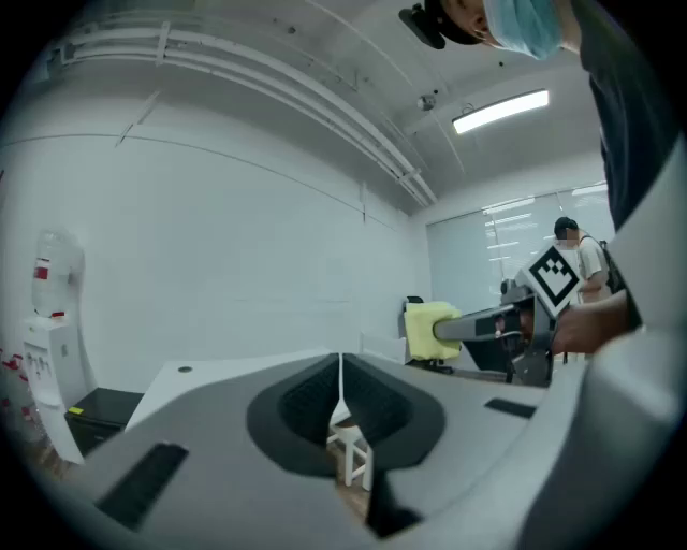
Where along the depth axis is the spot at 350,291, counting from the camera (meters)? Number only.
1.686
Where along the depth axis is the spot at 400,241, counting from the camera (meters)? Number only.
2.651
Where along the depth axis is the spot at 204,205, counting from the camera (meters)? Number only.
0.858
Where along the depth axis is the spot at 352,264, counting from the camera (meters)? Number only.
1.762
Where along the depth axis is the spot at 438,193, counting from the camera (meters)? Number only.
2.666
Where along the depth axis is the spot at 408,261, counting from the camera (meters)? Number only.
2.738
